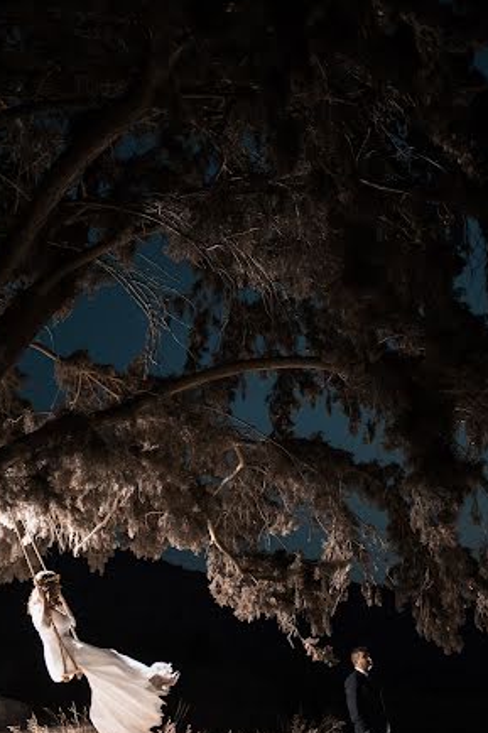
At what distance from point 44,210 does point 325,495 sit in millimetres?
3635

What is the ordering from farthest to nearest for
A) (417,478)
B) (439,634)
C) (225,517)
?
(225,517) → (439,634) → (417,478)

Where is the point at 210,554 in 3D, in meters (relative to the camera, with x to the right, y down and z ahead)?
(-0.35, 1.93, 8.72)

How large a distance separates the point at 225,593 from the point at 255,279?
10.4 ft

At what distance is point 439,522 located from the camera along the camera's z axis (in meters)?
6.85

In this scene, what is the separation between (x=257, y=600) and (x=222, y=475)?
4.31ft

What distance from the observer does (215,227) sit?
24.5 ft

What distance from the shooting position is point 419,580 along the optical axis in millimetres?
7366

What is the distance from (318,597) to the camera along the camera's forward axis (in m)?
8.19

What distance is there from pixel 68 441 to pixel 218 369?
1464 mm

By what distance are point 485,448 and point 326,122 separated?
8.83 feet

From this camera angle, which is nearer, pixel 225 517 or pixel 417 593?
pixel 417 593

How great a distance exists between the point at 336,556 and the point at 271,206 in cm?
336

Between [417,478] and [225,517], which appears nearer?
[417,478]

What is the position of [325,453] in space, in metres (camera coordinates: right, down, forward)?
(0.75, 0.81, 7.98)

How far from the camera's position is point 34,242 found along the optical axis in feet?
25.8

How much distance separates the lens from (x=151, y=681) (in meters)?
8.72

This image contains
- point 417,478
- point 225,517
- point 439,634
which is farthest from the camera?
point 225,517

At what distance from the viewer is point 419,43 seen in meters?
5.78

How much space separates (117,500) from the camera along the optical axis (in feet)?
27.3

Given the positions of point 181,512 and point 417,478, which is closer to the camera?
point 417,478

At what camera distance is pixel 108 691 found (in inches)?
338

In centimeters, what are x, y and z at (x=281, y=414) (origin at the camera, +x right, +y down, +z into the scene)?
(38, 49, 869)
